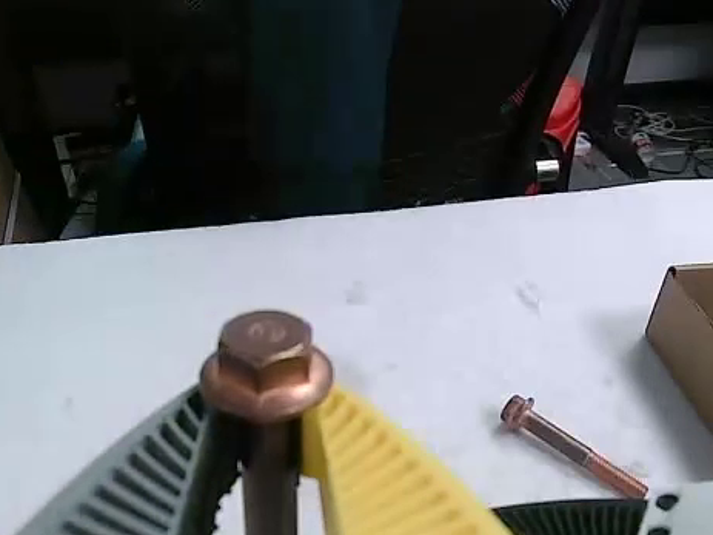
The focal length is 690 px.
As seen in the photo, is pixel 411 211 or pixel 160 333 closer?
pixel 160 333

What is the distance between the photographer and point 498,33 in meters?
0.669

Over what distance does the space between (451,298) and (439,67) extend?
0.307 m

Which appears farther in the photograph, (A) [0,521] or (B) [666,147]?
(B) [666,147]

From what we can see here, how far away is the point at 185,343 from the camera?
16.42 inches

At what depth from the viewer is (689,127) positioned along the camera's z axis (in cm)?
213.3

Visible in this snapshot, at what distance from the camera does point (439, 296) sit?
17.81 inches

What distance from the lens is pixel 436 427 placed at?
1.186ft

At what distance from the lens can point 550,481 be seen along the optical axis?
336 mm

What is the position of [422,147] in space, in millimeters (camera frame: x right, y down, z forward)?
(70, -127, 745)

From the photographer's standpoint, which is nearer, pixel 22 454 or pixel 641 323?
pixel 22 454

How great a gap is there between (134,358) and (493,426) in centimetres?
20.9

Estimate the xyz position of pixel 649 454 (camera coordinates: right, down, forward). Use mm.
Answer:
(143, 91, 351)

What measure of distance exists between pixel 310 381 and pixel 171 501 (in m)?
0.031

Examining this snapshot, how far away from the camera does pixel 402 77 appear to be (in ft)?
2.189

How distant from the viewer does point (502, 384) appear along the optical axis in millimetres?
387

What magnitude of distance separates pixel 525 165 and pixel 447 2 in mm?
230

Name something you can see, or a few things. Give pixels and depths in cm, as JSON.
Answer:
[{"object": "held bolt", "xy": [270, 529], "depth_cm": 12.8}]
